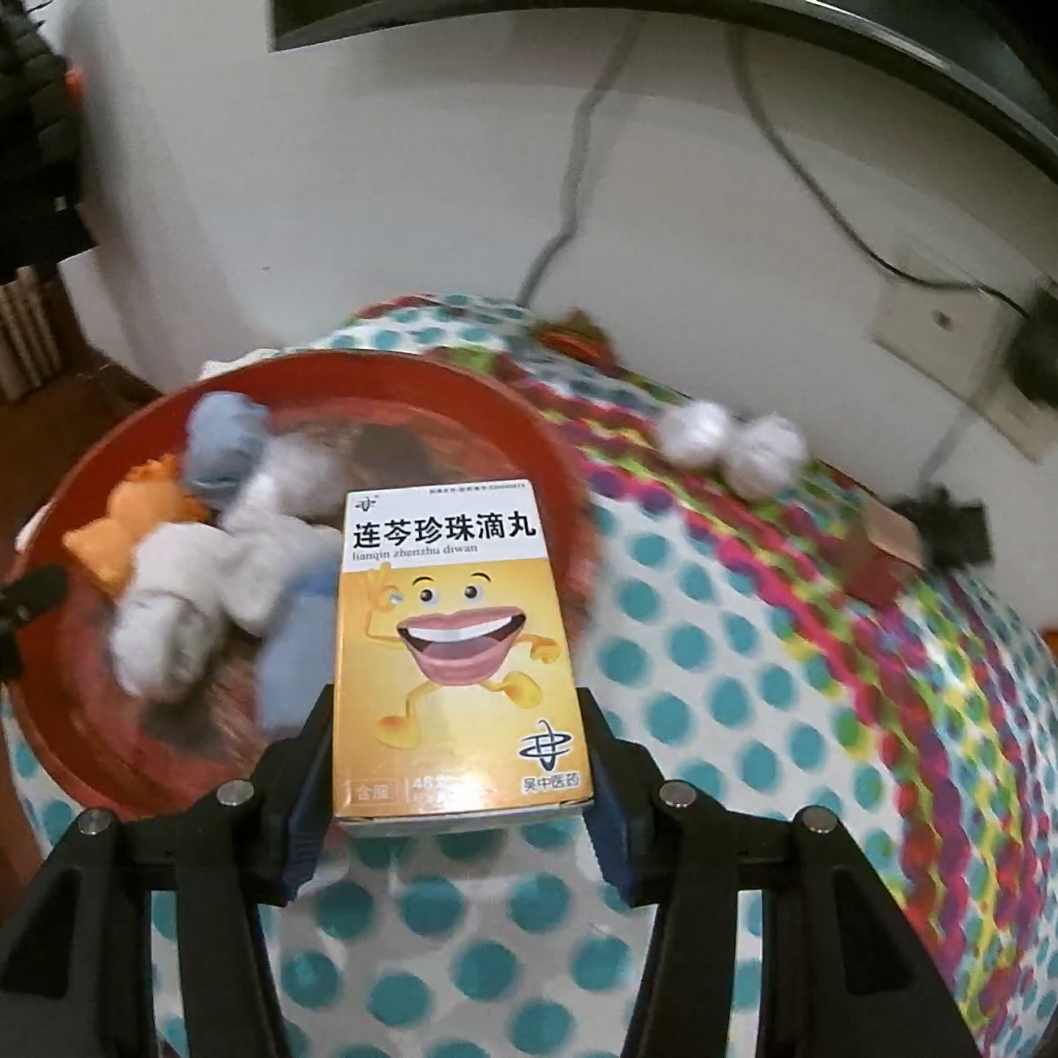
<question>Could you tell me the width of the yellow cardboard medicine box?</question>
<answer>~1.9 in</answer>
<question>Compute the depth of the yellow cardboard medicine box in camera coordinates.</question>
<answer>~3.7 in</answer>
